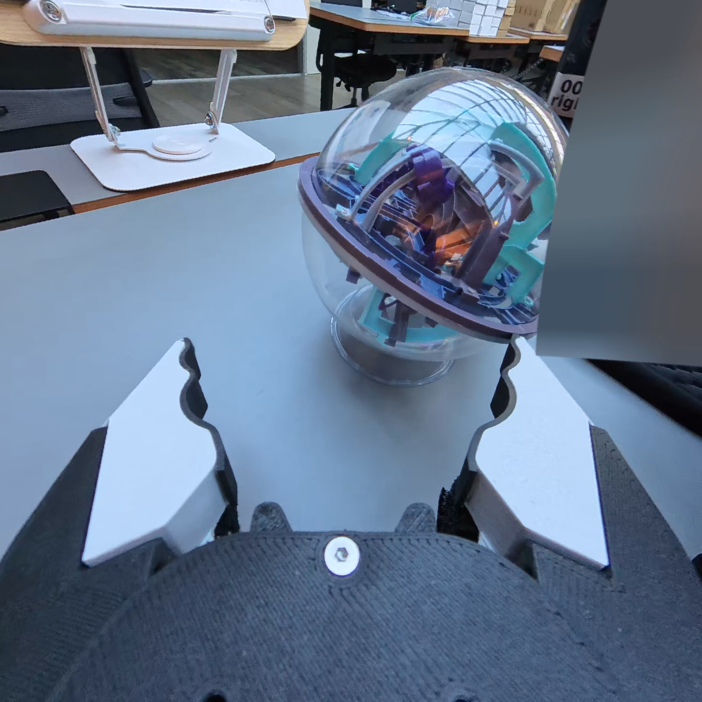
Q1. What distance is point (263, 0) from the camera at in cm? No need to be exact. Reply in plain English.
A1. Estimated at 31 cm.

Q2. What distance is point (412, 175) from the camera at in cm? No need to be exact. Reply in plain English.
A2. Estimated at 13 cm.

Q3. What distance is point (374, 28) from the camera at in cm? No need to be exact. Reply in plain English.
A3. Estimated at 168 cm.

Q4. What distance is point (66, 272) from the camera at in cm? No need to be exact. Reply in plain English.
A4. Estimated at 25 cm.

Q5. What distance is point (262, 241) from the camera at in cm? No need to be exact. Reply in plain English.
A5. Estimated at 32 cm.

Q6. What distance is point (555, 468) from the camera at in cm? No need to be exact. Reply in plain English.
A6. Estimated at 7 cm.

